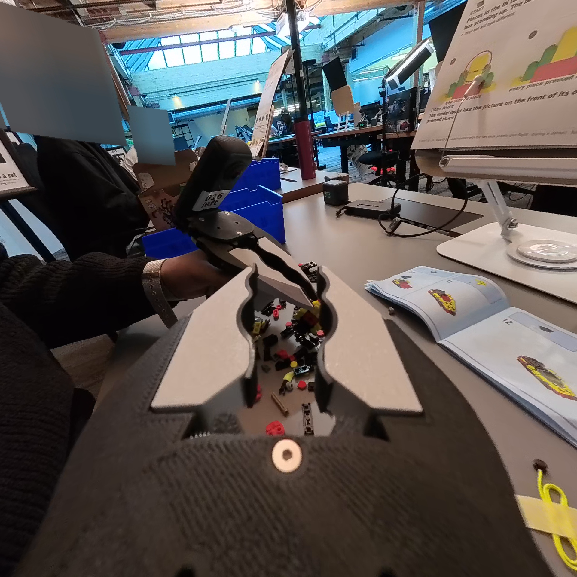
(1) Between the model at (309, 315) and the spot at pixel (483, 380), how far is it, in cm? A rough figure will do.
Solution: 17 cm
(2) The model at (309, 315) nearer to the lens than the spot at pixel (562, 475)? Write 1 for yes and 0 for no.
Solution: 0
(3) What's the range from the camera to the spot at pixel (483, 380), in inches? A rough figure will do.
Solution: 8 in
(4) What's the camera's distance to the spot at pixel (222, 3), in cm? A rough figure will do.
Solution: 449 cm
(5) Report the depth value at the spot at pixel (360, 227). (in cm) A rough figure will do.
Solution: 55 cm
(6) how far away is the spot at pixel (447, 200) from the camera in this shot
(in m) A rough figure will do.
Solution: 0.58 m
